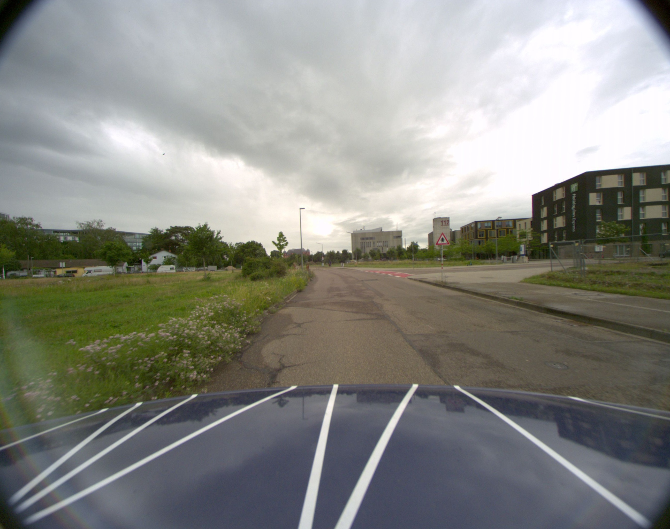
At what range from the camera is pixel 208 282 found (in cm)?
2090

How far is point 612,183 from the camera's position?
4302 centimetres

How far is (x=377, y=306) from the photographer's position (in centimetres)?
891

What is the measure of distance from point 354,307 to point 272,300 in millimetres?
3022

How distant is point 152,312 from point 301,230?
21508mm

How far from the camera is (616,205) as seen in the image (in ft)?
141

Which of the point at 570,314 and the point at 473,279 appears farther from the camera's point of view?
the point at 473,279

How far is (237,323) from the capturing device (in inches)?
212

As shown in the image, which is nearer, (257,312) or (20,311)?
(257,312)

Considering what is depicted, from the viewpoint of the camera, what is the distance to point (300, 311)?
823 centimetres

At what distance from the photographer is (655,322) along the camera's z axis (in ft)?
17.1

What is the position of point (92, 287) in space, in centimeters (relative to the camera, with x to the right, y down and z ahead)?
(-1604, 136, 1548)

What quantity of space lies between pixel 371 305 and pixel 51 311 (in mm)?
11940

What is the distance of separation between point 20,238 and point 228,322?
354 ft

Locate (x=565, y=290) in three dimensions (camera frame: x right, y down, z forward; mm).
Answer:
(9123, 937, 9348)

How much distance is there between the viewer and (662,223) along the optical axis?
41.8m

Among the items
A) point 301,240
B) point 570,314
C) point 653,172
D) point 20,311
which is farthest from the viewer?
point 653,172

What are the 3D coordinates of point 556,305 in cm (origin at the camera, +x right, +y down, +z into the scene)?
(688, 119, 737)

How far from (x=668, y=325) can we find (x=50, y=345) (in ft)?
41.8

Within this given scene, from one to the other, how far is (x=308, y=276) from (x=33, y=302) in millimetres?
15428

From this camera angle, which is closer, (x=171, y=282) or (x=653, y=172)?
(x=171, y=282)

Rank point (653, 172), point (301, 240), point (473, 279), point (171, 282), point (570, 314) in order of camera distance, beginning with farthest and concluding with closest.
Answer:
point (653, 172) → point (301, 240) → point (171, 282) → point (473, 279) → point (570, 314)

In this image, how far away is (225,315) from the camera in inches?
206
